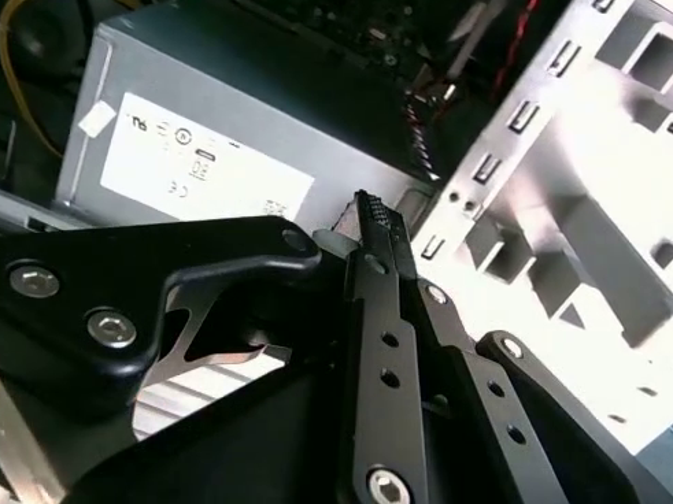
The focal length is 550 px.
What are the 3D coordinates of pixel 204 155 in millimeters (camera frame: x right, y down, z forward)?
(-52, -38, 215)

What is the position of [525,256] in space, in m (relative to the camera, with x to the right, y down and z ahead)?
(0.127, 0.003, 0.367)

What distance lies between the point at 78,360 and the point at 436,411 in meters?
0.059

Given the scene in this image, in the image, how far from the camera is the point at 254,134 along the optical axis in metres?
0.210

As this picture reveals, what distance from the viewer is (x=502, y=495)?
2.88 inches

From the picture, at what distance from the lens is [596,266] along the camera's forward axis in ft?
1.114

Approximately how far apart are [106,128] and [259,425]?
172 millimetres

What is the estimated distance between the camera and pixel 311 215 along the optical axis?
0.226m

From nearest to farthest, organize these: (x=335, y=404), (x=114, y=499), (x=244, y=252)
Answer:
1. (x=114, y=499)
2. (x=335, y=404)
3. (x=244, y=252)

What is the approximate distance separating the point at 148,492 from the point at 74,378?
0.020 metres

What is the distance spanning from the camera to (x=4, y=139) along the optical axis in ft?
0.716

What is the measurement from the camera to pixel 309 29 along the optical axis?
1.065 feet

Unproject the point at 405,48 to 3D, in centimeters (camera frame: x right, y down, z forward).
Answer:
(4.1, -12.2, 32.6)

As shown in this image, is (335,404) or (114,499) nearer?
(114,499)

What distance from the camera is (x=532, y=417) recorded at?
10.6cm

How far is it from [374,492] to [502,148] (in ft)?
0.511

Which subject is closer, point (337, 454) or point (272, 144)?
point (337, 454)

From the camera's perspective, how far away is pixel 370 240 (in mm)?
140

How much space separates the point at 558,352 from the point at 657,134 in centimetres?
20.4

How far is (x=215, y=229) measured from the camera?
10.8cm

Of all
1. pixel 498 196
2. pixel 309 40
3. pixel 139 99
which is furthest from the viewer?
pixel 498 196

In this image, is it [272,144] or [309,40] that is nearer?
[272,144]

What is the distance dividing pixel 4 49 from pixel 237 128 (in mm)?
150
